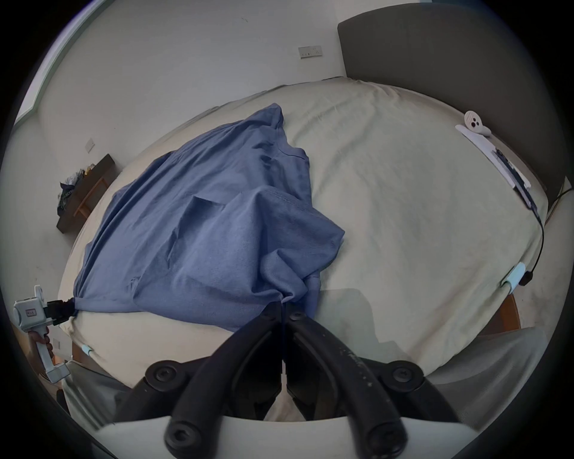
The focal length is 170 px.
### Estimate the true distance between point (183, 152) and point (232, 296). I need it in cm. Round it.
Estimated: 41cm.

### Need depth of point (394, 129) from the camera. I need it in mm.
240mm or so.

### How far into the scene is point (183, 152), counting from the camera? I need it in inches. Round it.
Roughly 14in from the viewpoint.

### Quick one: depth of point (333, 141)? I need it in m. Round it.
It's roughly 0.24m from the lens.

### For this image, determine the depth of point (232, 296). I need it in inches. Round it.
Somewhere near 5in.

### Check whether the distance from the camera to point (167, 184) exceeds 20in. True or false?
false

